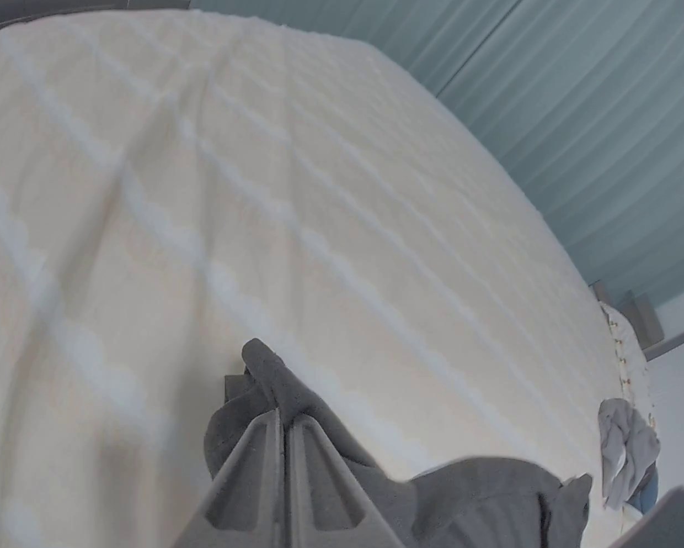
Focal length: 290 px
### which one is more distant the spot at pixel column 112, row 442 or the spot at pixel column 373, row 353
From the camera's viewpoint, the farther of the spot at pixel column 112, row 442 and the spot at pixel column 373, row 353 is the spot at pixel column 373, row 353.

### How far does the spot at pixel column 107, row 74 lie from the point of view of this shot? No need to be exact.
The distance from the camera to the spot at pixel column 107, row 74 is 167 millimeters.

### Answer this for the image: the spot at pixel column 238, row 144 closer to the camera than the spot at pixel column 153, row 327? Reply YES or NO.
NO

